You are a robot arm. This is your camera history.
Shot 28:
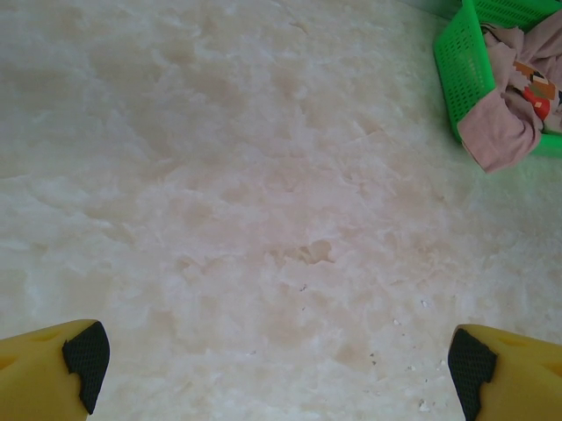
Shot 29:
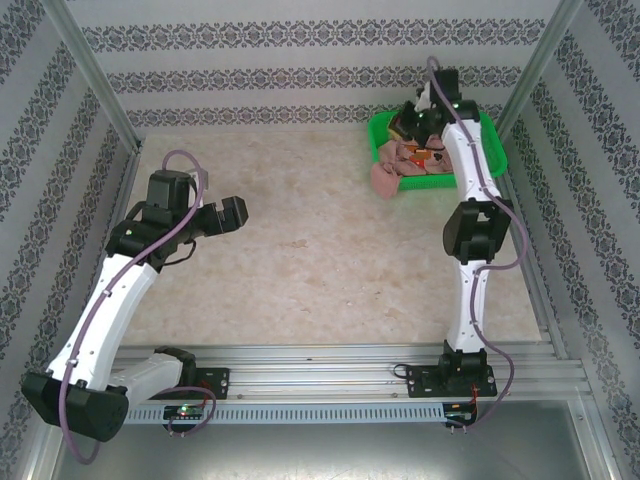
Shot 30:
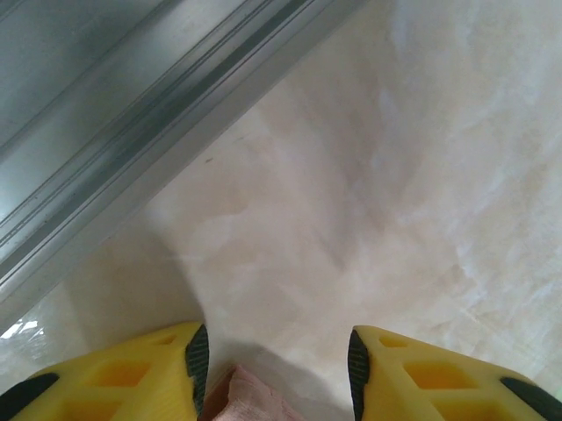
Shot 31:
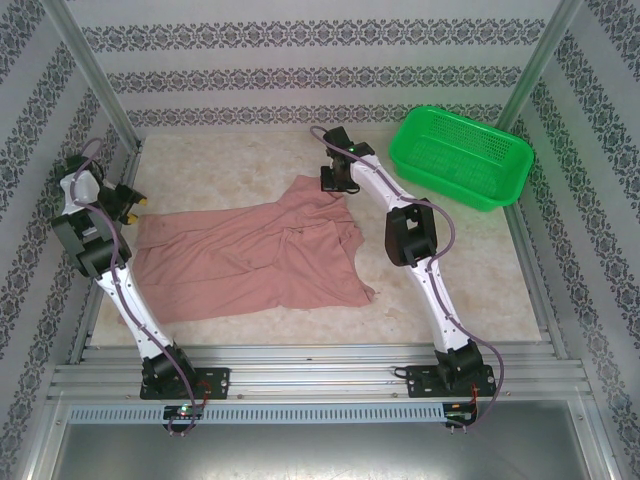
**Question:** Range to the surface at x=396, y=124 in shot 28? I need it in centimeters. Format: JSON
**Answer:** {"result_cm": 49.0}

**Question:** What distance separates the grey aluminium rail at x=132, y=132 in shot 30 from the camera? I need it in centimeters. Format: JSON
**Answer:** {"result_cm": 6.9}

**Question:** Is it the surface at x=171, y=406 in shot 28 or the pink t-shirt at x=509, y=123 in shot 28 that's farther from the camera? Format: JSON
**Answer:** {"result": "pink t-shirt at x=509, y=123 in shot 28"}

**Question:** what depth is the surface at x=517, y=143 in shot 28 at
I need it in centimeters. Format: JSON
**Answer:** {"result_cm": 43.4}

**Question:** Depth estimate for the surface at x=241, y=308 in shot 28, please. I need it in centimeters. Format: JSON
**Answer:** {"result_cm": 34.3}

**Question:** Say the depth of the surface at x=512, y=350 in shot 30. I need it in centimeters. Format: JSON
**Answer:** {"result_cm": 19.0}

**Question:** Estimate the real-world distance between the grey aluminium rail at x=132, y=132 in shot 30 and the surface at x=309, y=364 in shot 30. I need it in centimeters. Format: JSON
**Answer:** {"result_cm": 9.4}

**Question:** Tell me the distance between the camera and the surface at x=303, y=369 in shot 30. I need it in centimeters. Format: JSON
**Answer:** {"result_cm": 11.9}

